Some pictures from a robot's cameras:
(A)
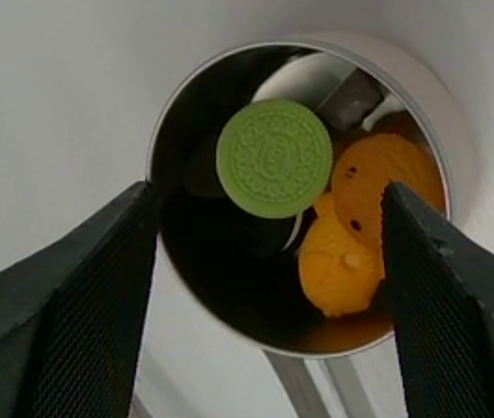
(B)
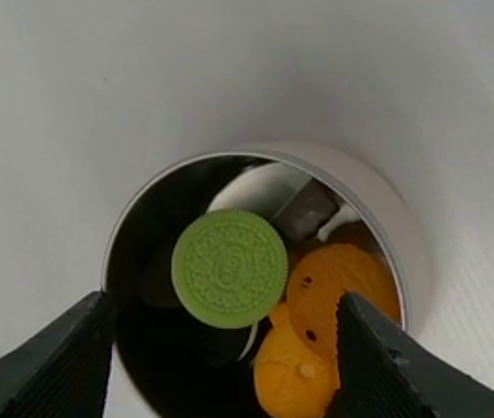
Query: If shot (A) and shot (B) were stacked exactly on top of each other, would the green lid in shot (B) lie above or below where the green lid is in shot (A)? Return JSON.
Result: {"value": "below"}
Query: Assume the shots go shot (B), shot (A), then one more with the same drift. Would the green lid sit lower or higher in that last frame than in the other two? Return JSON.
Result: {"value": "higher"}
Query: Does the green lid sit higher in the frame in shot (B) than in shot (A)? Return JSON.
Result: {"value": "no"}
